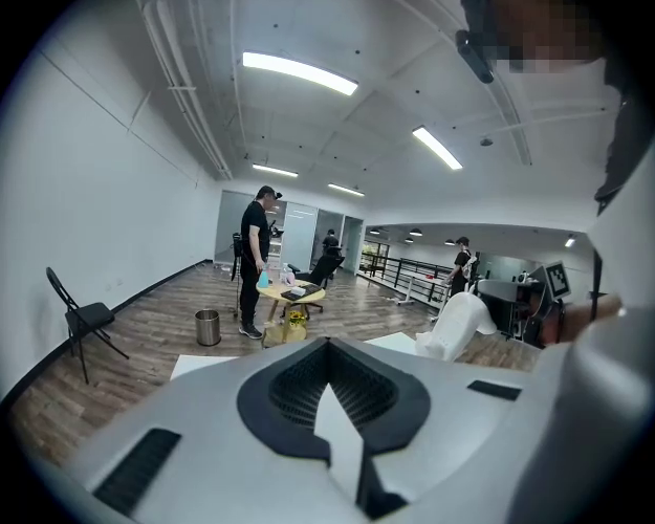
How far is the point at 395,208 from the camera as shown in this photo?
467.2 centimetres

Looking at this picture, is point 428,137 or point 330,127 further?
point 330,127

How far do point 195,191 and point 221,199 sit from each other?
1415 millimetres

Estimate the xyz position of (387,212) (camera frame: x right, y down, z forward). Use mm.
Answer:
(2015, -1683, 5028)

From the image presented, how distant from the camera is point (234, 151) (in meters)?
3.659

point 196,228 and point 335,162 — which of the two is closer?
point 196,228

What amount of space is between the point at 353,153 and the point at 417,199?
2.202 m

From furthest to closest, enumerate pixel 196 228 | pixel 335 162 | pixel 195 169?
pixel 335 162
pixel 196 228
pixel 195 169

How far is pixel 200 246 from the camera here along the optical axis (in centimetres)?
384.0

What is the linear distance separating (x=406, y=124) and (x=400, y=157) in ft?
4.226

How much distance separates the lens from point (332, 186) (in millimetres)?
4335

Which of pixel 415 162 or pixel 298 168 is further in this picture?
pixel 298 168

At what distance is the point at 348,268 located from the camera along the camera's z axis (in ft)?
20.052

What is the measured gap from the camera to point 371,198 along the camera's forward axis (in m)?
6.005

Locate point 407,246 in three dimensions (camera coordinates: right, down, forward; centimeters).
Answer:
(287.5, -54.6, 535.6)

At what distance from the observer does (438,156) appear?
2798 millimetres

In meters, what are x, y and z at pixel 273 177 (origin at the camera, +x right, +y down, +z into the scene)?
(-1.835, -2.835, 4.804)

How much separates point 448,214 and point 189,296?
5.524 m

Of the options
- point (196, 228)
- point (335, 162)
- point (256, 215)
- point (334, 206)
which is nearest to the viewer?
point (256, 215)

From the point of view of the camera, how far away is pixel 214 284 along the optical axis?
2.825m

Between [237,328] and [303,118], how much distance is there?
4.064 meters

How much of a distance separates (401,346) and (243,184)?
18.813 feet

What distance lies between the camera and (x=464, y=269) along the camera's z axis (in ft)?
7.070
